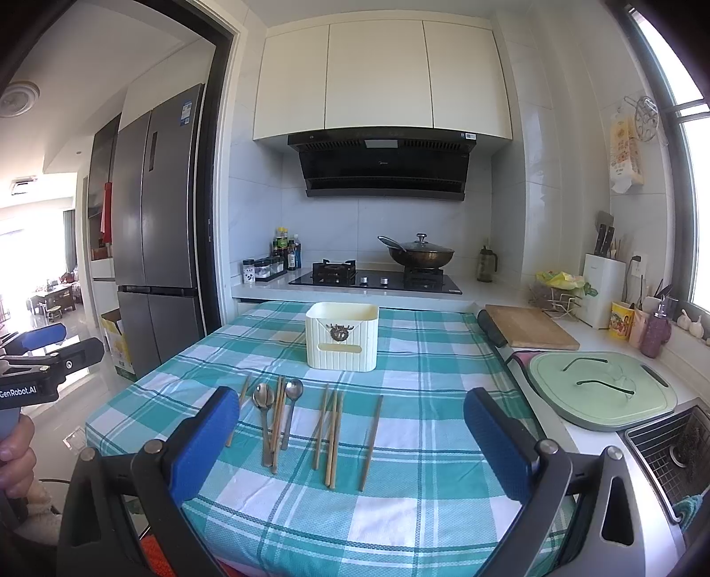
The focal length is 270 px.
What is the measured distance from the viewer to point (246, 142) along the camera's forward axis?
3.525 feet

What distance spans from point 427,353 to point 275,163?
1.369m

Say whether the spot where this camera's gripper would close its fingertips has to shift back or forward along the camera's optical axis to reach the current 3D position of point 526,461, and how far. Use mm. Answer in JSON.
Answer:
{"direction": "back", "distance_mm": 69}

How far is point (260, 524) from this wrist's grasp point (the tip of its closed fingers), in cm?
26.3

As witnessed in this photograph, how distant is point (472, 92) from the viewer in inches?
34.42

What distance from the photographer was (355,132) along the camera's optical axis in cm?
105.6

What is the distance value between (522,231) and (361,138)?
82.2cm

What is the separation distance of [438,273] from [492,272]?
372mm

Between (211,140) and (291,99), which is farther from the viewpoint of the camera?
(291,99)

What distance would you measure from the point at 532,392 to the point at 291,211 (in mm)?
1554

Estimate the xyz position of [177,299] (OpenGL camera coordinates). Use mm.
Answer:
(-866, 38, -1169)

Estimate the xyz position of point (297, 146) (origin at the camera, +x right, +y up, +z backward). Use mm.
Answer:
(-261, 792, -1164)

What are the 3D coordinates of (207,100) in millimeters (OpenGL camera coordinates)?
(-645, 932, -841)

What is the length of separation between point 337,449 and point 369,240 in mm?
1324

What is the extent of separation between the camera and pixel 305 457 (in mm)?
354

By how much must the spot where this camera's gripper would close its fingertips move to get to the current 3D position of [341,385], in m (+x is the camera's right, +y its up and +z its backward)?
(-0.019, -0.127, -0.426)

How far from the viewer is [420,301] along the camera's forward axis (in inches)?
39.66

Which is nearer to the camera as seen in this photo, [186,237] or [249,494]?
[249,494]

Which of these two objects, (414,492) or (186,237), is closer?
(414,492)

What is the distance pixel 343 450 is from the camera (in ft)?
1.229

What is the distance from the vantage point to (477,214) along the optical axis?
1.376 m

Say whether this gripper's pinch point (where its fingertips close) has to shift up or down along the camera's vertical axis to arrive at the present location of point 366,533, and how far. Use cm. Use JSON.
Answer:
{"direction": "down", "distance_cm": 22.1}

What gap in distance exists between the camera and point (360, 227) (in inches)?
60.40

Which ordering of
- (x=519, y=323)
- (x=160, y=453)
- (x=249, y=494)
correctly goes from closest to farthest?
(x=160, y=453)
(x=249, y=494)
(x=519, y=323)

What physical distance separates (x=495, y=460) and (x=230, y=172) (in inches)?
50.58

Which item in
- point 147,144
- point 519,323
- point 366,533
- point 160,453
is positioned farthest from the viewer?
point 147,144

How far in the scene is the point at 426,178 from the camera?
1265mm
